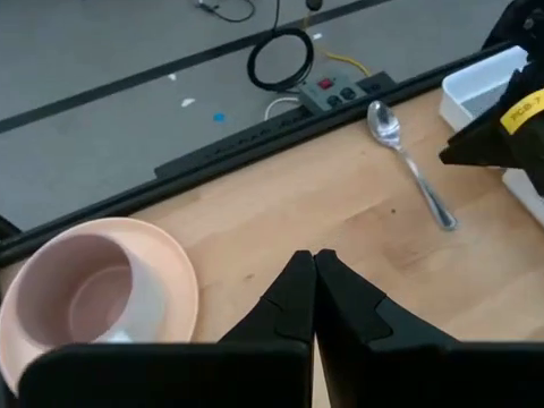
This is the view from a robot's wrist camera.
### The pink saucer seen at 177,266 or the power strip seen at 336,87: which one is farther away from the camera?
the power strip

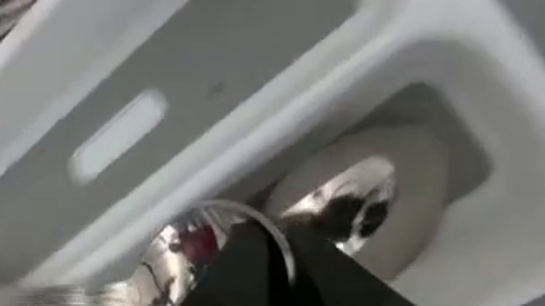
### The surface at 10,242 or the surface at 484,282: which one is farther away from the camera?
the surface at 10,242

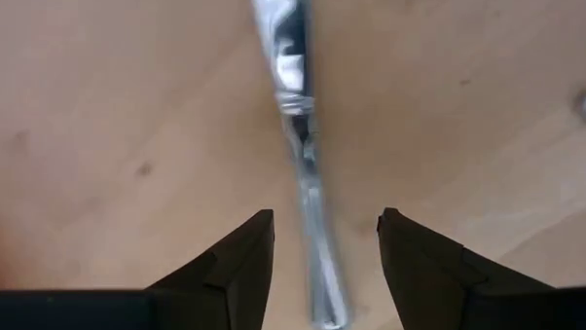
### The surface at 310,242 or the surface at 412,16: which one is farther away from the camera?
the surface at 310,242

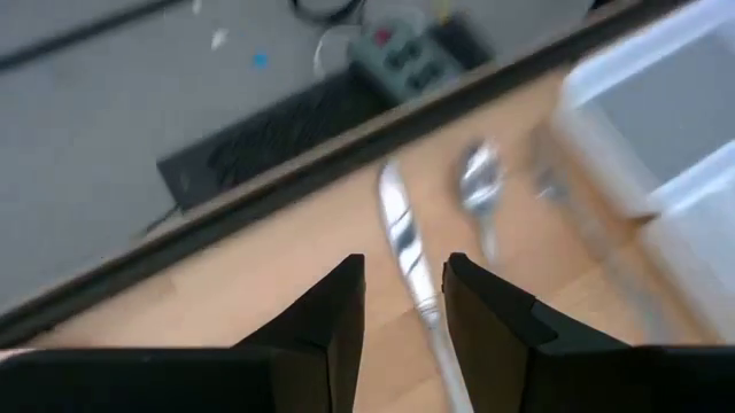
### The surface at 315,64 or the knife seen at 404,248: which one is farther away from the camera?
the surface at 315,64

